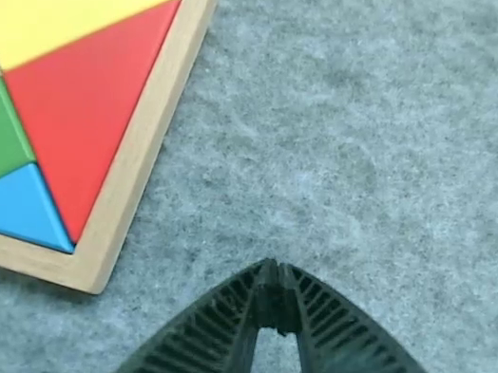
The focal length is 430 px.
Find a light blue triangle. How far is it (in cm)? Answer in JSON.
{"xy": [24, 210], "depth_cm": 13.9}
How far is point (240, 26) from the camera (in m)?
0.168
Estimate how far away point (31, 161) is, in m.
0.143
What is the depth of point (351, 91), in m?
0.162
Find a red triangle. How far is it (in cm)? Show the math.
Position in the image: (77, 93)
Endpoints: (10, 70), (128, 121)
Apparent size = √((128 − 10)² + (121 − 70)²) = 129 px
True size ≈ 4.6 cm
Depth = focal length × true size ÷ apparent size = 430 × 4.6 ÷ 129 = 15.3 cm
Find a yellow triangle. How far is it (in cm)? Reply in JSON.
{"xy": [47, 5], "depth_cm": 15.7}
